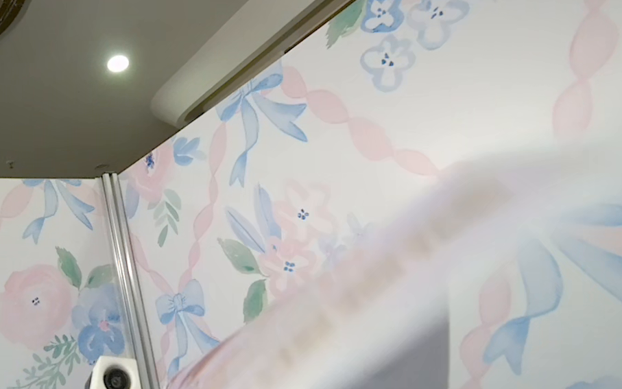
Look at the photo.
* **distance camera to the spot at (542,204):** 525 millimeters
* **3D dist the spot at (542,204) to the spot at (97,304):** 730 millimeters
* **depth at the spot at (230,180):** 767 millimeters
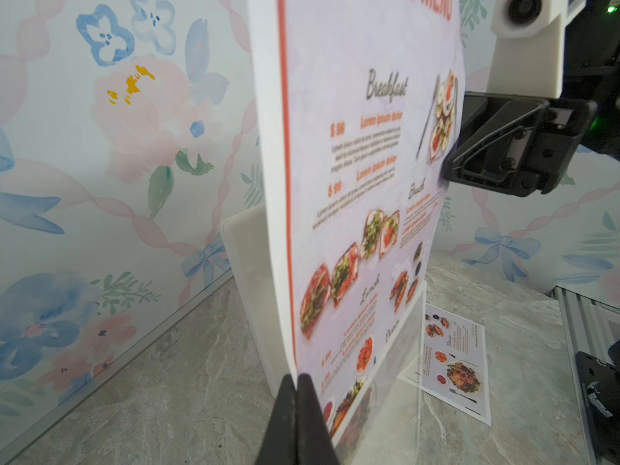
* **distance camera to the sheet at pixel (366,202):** 118 millimeters
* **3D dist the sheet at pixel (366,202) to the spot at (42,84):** 395 millimeters
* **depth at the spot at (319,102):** 74 millimeters
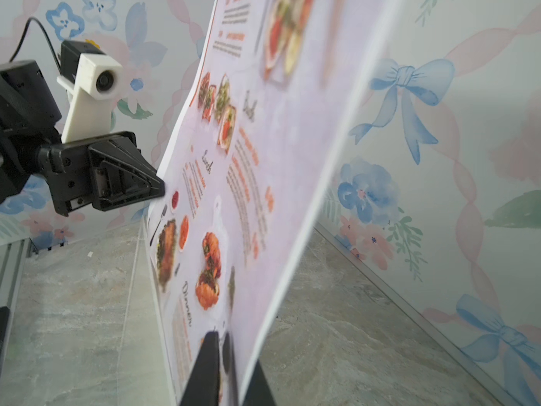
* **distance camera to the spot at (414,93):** 469 millimeters
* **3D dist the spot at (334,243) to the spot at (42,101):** 648 millimeters
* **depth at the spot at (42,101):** 235 millimeters
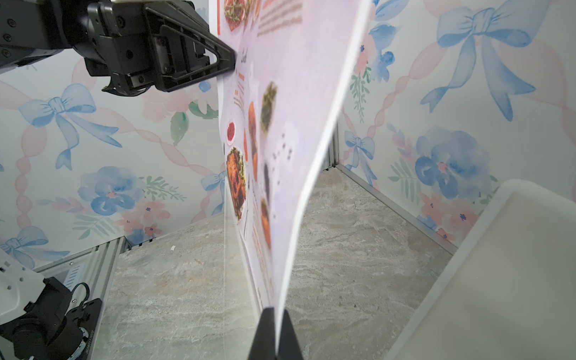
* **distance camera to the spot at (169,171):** 677 millimeters
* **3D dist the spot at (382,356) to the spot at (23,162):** 841 millimeters
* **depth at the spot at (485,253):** 220 millimeters
